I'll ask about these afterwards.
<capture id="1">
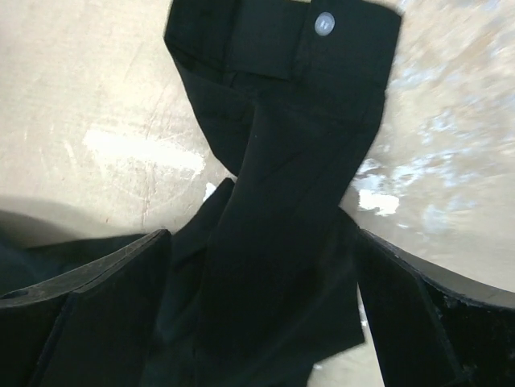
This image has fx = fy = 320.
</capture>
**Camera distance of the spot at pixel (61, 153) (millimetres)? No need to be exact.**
247 millimetres

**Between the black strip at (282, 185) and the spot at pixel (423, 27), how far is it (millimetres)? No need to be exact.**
140 millimetres

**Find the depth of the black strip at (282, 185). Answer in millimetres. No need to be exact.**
203 millimetres

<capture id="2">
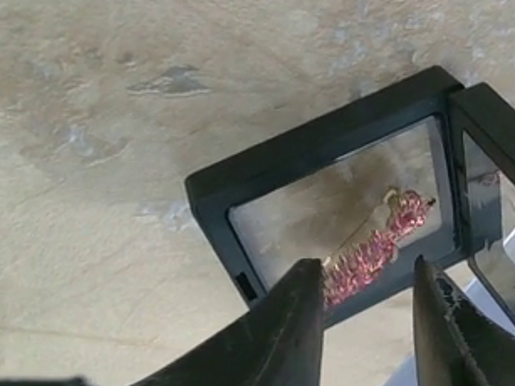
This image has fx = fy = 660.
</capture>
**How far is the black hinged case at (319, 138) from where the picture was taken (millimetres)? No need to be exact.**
153 millimetres

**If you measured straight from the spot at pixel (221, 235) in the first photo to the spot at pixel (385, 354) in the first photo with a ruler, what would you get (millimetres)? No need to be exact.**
121 millimetres

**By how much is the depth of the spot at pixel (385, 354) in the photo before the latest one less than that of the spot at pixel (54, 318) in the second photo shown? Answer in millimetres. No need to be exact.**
66 millimetres

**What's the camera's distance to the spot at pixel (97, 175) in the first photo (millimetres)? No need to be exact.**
245 millimetres

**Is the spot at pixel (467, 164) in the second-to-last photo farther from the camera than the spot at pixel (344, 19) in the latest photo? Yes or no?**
yes

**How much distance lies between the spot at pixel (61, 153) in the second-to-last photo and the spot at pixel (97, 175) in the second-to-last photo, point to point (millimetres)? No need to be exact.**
34 millimetres

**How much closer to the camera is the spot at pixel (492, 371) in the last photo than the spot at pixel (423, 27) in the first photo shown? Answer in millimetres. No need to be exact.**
126 millimetres

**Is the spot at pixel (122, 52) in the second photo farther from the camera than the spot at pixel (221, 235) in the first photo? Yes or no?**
no

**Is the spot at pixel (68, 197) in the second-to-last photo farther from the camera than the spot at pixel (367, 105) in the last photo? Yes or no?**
yes

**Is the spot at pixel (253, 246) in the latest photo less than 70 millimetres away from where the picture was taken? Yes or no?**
no

